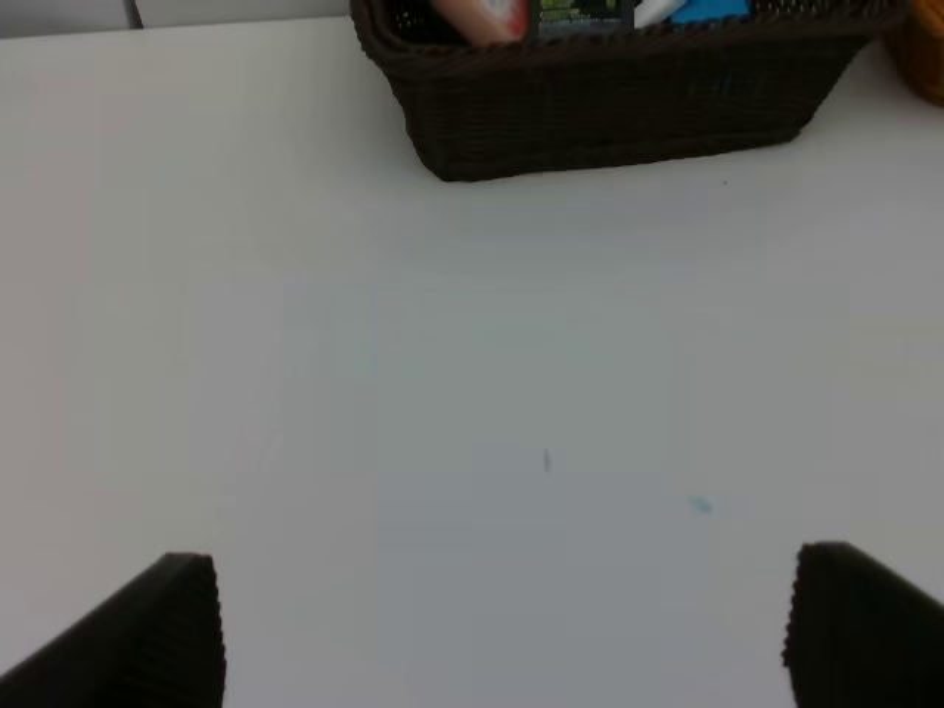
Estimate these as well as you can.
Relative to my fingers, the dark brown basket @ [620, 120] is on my right.
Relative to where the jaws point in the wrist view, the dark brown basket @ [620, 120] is 0.5 inches up.
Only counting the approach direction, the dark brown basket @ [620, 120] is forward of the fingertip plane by 13.3 inches.
